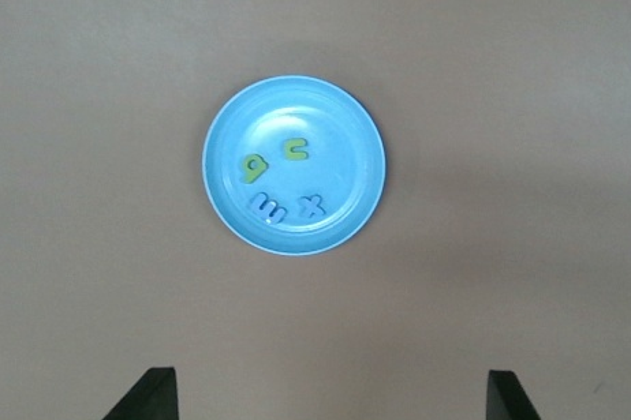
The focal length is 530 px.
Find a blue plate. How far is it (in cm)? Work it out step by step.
Location: (333, 128)
Endpoints: (202, 165), (385, 165)
Apparent size = 385 - 202 = 183 px
Physical size ≈ 20.1 cm
Distance from the camera = focal length × physical size / apparent size = 530 × 20.1 / 183 = 58.2 cm
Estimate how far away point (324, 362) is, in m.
0.653
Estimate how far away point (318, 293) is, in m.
0.636
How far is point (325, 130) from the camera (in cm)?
59.6
